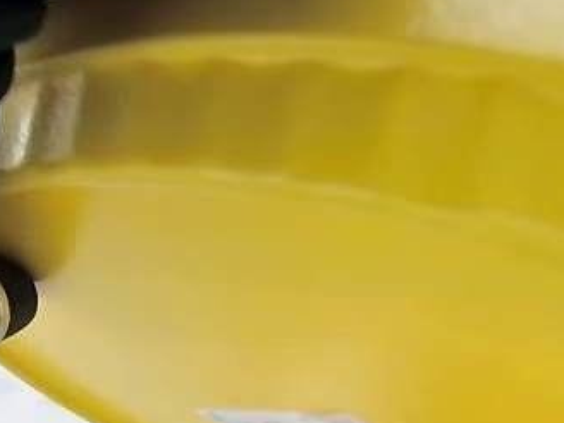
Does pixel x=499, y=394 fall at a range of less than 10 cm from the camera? Nope.
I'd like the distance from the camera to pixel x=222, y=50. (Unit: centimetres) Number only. 6.4
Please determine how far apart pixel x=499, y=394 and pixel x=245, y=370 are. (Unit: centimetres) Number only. 7.4
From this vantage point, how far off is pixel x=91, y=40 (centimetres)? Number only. 7.3
